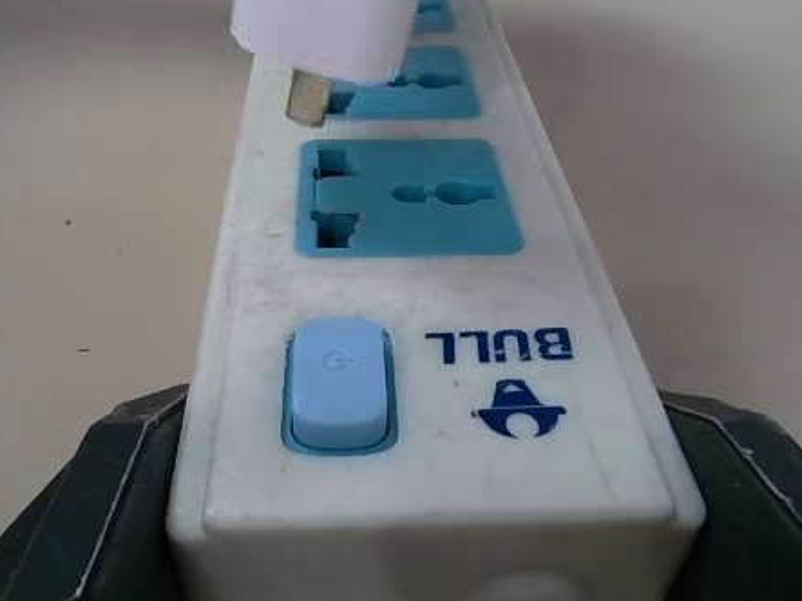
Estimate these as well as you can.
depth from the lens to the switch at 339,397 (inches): 3.0
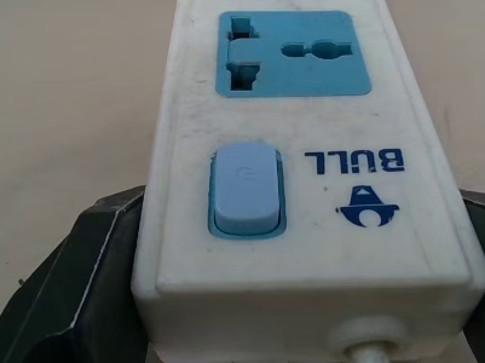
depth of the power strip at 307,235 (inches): 2.9
